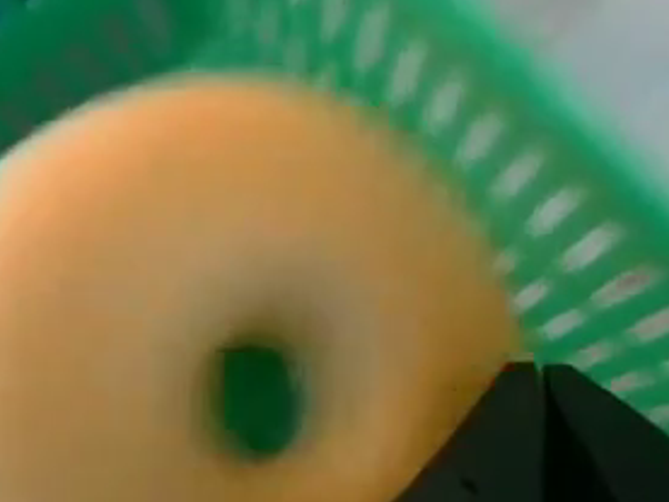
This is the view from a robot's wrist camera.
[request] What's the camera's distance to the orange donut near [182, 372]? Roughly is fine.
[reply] 0.10 m, roughly.
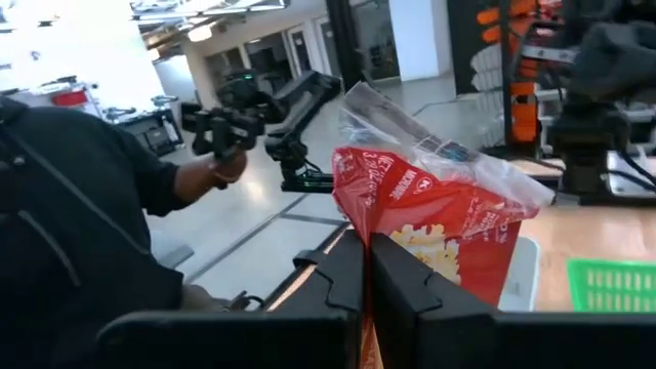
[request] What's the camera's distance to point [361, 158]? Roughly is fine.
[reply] 0.11 m, roughly.
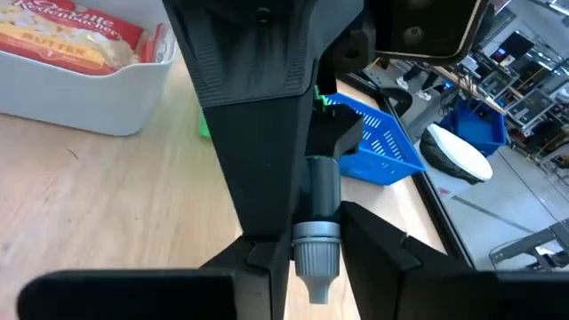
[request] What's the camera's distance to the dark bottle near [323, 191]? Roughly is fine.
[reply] 0.10 m, roughly.
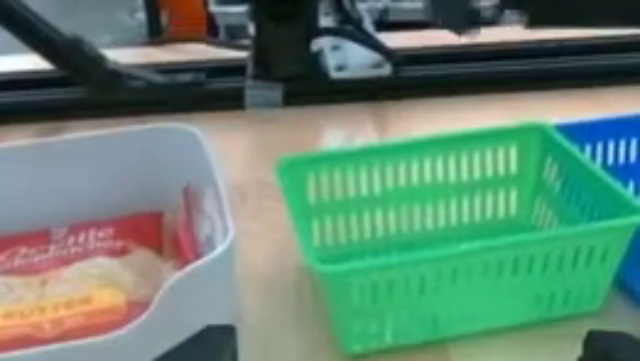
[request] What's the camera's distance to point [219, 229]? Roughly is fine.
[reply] 0.33 m, roughly.
